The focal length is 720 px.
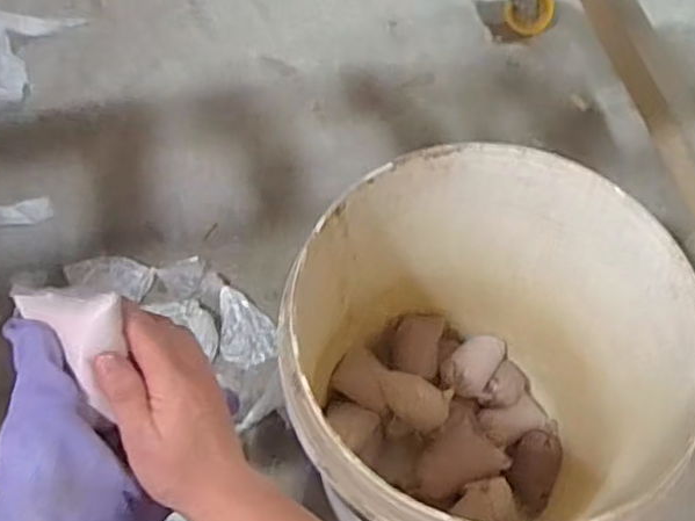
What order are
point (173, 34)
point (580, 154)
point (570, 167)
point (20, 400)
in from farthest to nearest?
point (173, 34) → point (580, 154) → point (570, 167) → point (20, 400)

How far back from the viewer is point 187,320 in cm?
87.5

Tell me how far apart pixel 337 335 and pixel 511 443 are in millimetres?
246

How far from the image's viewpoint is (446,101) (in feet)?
3.541

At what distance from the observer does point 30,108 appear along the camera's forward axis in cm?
103.5

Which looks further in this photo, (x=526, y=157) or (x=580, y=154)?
(x=580, y=154)

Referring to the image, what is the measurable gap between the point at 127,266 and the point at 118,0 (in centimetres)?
52.4

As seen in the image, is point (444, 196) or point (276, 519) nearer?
point (276, 519)

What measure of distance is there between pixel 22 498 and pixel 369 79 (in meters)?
0.833

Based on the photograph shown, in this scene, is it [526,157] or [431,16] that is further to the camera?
[431,16]

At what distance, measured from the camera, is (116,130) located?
40.68 inches

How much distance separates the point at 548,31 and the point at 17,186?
32.43 inches

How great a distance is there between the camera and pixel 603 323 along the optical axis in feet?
2.100

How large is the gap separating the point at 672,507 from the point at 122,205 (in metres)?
0.769

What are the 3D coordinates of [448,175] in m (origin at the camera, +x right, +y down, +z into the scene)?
(0.085, -0.071, 0.604)

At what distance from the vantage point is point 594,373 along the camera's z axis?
2.229 ft

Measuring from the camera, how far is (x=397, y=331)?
2.633 feet

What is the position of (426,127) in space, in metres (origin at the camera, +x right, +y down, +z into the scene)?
(0.116, -0.194, 1.053)

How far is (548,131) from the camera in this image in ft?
3.455

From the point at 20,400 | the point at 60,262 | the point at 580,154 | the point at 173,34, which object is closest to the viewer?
the point at 20,400

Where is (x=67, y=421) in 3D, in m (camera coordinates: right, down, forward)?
(-0.157, 0.091, 0.409)

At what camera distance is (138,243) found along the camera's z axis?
0.941 m

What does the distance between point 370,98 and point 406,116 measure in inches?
2.44
